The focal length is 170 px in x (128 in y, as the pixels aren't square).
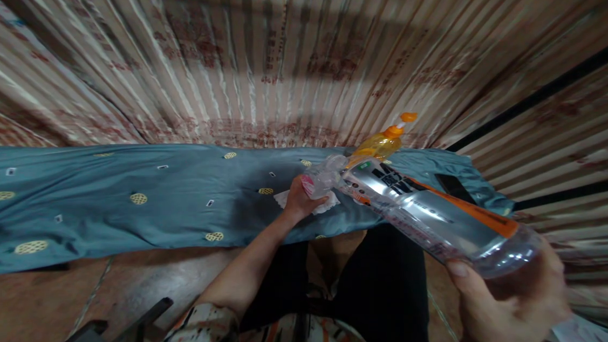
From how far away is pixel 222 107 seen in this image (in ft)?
2.948

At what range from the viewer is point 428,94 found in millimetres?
950

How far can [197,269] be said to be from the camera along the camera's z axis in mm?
661

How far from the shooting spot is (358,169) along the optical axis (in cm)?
23.3

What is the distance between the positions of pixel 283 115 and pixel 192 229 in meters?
0.895

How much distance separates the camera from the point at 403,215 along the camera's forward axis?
0.645 ft

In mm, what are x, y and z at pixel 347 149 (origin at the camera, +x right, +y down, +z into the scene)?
(160, -106, 640)

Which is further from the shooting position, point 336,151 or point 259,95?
point 259,95

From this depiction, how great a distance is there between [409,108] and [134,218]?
4.322ft

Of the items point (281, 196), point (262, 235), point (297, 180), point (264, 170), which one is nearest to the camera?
point (262, 235)

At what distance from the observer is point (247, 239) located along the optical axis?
37.6 centimetres

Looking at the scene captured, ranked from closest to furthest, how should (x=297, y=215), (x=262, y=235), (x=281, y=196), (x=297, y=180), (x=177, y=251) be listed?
(x=262, y=235) → (x=297, y=215) → (x=297, y=180) → (x=281, y=196) → (x=177, y=251)

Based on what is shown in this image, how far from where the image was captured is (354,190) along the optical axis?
23.9 cm

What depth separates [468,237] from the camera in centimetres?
16.2

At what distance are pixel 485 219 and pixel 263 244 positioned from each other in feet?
0.955

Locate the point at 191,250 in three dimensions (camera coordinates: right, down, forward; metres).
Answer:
(-0.467, 0.437, 0.706)

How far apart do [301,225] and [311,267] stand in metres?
0.463

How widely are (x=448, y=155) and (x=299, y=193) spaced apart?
651 mm

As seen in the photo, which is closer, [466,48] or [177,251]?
[177,251]

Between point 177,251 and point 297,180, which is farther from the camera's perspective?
point 177,251

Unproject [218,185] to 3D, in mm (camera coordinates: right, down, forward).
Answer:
(-232, 51, 457)

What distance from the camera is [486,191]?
0.613 metres

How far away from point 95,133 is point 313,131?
1.227 m
